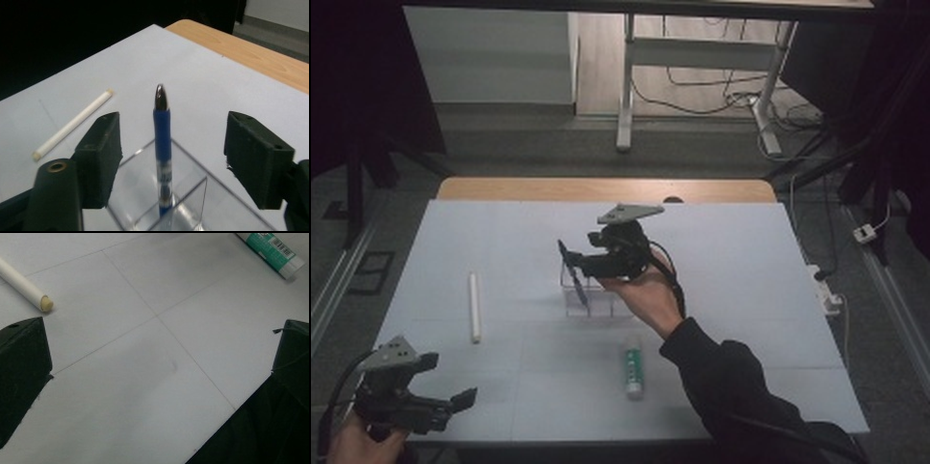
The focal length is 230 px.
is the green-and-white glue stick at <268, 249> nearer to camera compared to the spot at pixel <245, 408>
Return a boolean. False
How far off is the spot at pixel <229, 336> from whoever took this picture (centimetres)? 23
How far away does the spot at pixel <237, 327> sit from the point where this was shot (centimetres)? 23
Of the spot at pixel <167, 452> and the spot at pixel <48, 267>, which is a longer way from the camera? spot at pixel <48, 267>
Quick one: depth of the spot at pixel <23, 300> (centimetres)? 19
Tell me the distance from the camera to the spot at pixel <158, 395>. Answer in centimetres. 18
